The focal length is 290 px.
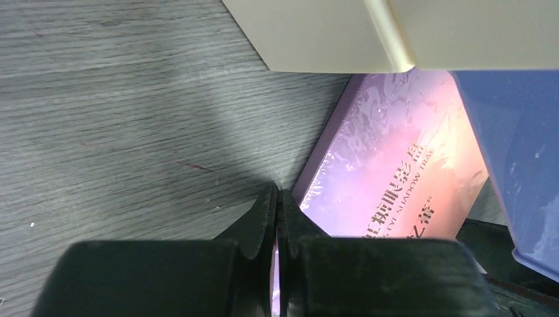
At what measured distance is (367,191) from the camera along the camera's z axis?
0.17 m

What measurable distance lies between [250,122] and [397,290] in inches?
4.43

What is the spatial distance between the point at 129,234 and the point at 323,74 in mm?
119

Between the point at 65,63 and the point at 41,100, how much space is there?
0.052 feet

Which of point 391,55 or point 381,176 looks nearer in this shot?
point 391,55

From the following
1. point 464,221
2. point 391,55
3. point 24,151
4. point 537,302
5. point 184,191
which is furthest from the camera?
point 464,221

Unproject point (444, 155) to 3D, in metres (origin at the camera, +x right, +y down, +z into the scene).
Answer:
(0.109, -0.003, 0.187)

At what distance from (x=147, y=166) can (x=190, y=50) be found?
52 millimetres

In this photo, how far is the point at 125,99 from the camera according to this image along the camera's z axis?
4.37 inches

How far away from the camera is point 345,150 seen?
0.15 metres

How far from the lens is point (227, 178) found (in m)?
0.14

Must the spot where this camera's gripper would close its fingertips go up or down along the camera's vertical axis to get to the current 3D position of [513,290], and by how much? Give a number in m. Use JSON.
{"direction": "down", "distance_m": 0.056}

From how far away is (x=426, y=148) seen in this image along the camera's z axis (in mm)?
178

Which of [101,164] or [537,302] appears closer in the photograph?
[101,164]

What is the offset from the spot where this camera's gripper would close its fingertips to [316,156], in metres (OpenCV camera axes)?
(0.022, -0.020, 0.001)

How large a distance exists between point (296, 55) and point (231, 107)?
41 millimetres

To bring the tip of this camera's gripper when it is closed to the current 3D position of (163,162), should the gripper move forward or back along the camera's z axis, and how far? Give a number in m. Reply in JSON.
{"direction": "back", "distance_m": 0.026}

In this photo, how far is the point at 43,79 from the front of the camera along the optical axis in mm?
99

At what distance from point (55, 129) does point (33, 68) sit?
2.2cm

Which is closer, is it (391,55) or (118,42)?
(391,55)

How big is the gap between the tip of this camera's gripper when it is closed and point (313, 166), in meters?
0.03

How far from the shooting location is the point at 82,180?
0.11 m

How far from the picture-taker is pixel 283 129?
0.14 m

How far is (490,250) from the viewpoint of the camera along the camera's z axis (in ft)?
0.71

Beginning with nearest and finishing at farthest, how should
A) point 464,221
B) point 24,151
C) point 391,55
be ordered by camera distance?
point 391,55
point 24,151
point 464,221

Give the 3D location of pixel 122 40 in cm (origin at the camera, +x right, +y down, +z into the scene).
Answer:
(-5.9, -4.5, 10.6)

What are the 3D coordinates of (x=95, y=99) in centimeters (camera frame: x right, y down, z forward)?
(-6.9, -2.3, 10.7)
